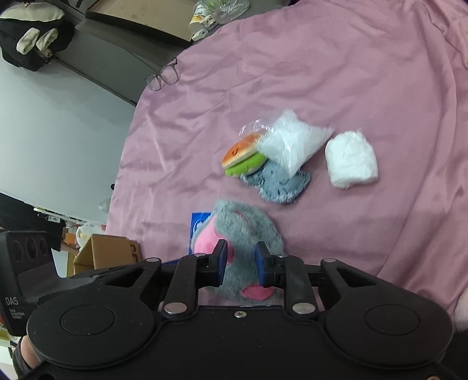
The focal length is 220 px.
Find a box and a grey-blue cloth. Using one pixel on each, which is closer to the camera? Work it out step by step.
Box: at (104, 251), depth ≈ 30.0 cm
Grey-blue cloth: at (280, 189), depth ≈ 20.5 cm
Comparison: 20.5 < 30.0
Answer: grey-blue cloth
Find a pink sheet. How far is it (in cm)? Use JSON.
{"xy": [379, 67], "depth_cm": 18.5}
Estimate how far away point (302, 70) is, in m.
0.25
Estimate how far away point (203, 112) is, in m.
0.35
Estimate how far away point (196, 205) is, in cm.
30.1
